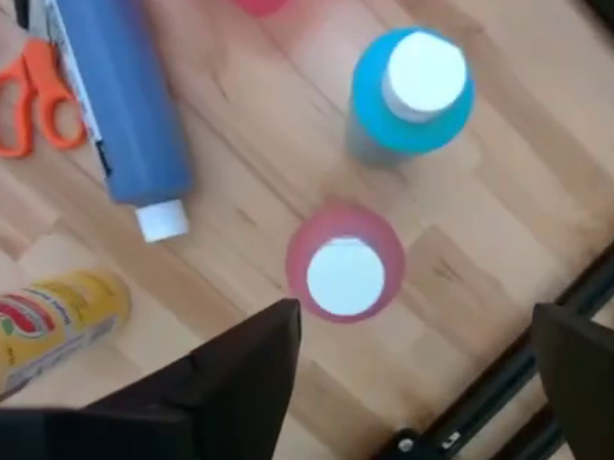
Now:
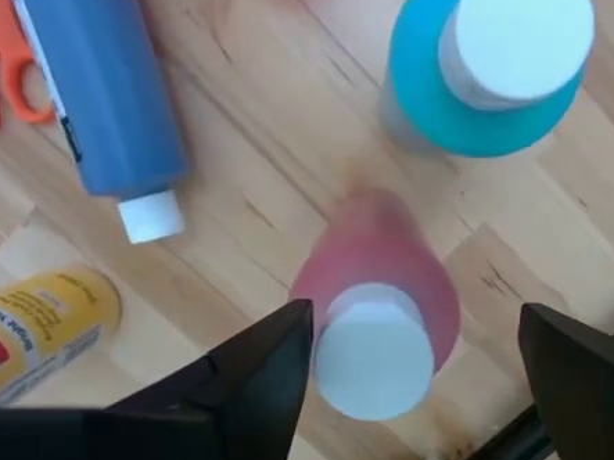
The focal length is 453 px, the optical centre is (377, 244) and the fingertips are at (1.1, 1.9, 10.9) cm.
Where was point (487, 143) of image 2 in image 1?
[416, 143]
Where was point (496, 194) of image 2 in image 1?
[442, 200]
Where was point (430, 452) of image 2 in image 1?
[397, 421]
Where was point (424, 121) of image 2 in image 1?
[375, 132]
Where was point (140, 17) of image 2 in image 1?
[160, 65]
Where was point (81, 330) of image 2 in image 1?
[101, 317]
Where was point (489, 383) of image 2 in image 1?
[445, 359]
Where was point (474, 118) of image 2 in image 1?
[407, 126]
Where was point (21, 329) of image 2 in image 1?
[61, 307]
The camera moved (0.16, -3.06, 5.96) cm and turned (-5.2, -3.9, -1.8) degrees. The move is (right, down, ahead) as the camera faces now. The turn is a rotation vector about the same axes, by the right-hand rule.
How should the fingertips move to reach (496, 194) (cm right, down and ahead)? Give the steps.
Same point in image 1: (442, 200)
Lens distortion: small
With the camera's turn undone = (442, 200) rotated by (5.2, 3.9, 1.8) degrees = (477, 160)
Parallax in y = 160 - 194 = -34 px
Pixels from centre = 160 - 244 = -84 px
Depth = (focal length * move down - pixels from centre * move ahead) / parallax = (453 * (-3.06) - (-84) * 5.96) / (-34) = (-1386.18 - (-500.64)) / (-34) = -885.54 / (-34) = 26.0 cm
Right of the camera = (x - centre x) * depth / focal length = (496 - 377) * 26.0 / 453 = 6.8 cm
Down from the camera = (y - centre y) * depth / focal length = (194 - 244) * 26.0 / 453 = -2.9 cm
From the fingertips = (right, down, depth) - fingertips = (6.8, -2.9, 26.0) - (1.1, 1.9, 10.9) = (5.7, -4.8, 15.1) cm
Between the fingers? no
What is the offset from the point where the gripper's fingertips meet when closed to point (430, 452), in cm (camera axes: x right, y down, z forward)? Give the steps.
Same point in image 1: (397, 421)
Lens distortion: small
With the camera's turn undone = (397, 421) rotated by (5.2, 3.9, 1.8) degrees = (422, 377)
Parallax in y = 377 - 452 = -75 px
Pixels from centre = 377 - 244 = 133 px
Depth = (focal length * move down - pixels from centre * move ahead) / parallax = (453 * (-3.06) - 133 * 5.96) / (-75) = (-1386.18 - 792.68) / (-75) = -2178.86 / (-75) = 29.1 cm
Right of the camera = (x - centre x) * depth / focal length = (430 - 377) * 29.1 / 453 = 3.4 cm
Down from the camera = (y - centre y) * depth / focal length = (452 - 244) * 29.1 / 453 = 13.4 cm
From the fingertips = (right, down, depth) - fingertips = (3.4, 13.4, 29.1) - (1.1, 1.9, 10.9) = (2.3, 11.5, 18.2) cm
Between the fingers? no
